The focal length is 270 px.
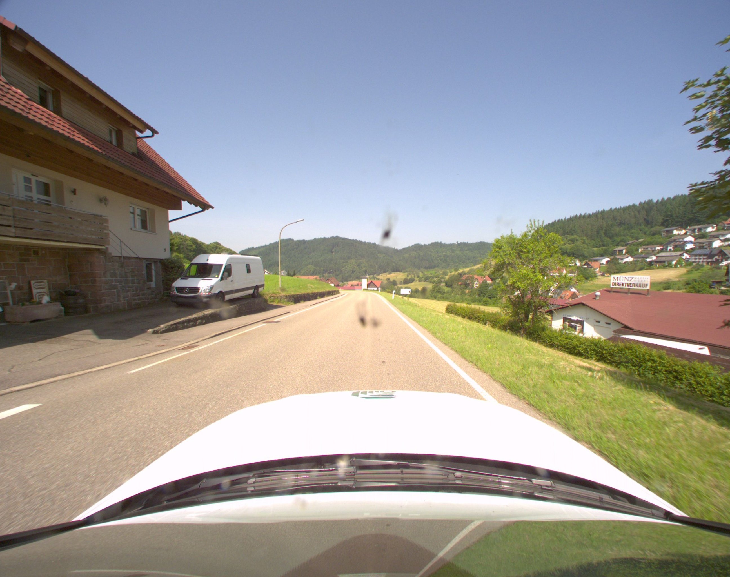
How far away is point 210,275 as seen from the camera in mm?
12811

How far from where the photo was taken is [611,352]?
1711 centimetres

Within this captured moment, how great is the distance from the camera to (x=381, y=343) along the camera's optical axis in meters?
7.33

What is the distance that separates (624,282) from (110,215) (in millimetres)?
48503

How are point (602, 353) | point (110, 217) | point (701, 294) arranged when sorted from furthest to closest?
point (701, 294) → point (602, 353) → point (110, 217)

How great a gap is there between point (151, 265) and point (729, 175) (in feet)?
64.7

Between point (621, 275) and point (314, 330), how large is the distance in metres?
41.9

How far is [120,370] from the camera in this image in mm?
5395

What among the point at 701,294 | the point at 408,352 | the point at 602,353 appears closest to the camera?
the point at 408,352

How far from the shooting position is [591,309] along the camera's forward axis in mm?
30129

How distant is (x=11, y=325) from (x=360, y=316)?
11.6 meters

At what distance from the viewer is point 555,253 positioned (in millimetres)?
18881

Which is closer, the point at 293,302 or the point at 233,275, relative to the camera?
the point at 233,275

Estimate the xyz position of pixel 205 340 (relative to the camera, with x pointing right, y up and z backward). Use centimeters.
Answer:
(-511, -164, -848)

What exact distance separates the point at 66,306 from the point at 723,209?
16483mm

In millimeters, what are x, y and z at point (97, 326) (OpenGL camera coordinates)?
(-8314, -1199, -8338)

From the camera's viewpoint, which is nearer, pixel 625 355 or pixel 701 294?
pixel 625 355

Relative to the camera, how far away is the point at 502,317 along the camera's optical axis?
91.1 feet

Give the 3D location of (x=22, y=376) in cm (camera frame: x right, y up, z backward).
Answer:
(-602, -154, -474)

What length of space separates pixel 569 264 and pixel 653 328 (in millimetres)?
14693

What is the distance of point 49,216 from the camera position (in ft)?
26.4

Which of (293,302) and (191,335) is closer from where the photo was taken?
(191,335)

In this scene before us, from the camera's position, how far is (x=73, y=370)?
5.18m
